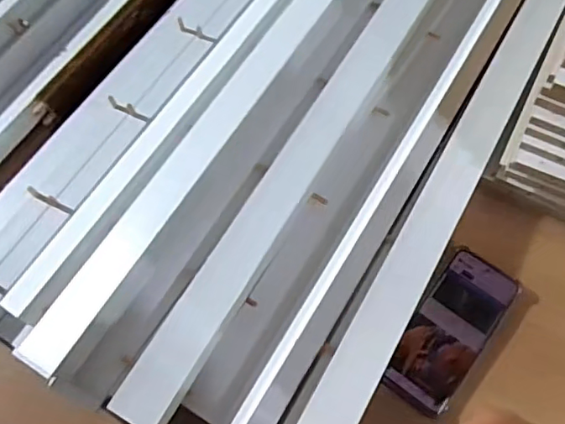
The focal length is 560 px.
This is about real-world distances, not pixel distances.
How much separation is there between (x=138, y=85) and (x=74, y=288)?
259 mm

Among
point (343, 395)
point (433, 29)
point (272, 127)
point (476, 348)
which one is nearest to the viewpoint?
point (343, 395)

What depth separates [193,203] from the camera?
1.815 ft

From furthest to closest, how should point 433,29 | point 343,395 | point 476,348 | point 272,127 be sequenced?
point 433,29
point 272,127
point 476,348
point 343,395

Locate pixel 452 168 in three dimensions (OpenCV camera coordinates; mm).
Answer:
(180, -46, 579)

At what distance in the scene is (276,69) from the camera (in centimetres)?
59.6

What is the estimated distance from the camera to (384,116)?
62.6 centimetres

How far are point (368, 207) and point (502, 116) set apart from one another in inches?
7.60

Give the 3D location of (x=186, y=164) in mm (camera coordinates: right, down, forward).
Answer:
(-94, -47, 568)

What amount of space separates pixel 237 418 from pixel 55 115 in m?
0.418

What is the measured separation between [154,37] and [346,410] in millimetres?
494

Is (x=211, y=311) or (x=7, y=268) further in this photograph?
(x=7, y=268)

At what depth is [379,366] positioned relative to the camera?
19.86 inches

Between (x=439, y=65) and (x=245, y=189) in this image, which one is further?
(x=439, y=65)

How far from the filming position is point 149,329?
543 mm

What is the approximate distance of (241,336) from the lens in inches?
21.58

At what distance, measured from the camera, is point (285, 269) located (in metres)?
0.565

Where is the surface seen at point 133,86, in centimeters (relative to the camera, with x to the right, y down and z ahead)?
(-17.2, -14.6, 66.9)

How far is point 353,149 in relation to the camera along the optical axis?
1.974 feet

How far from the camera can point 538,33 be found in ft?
2.125

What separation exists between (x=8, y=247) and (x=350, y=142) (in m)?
0.368

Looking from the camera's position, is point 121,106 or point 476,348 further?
point 121,106

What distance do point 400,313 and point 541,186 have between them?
199 mm
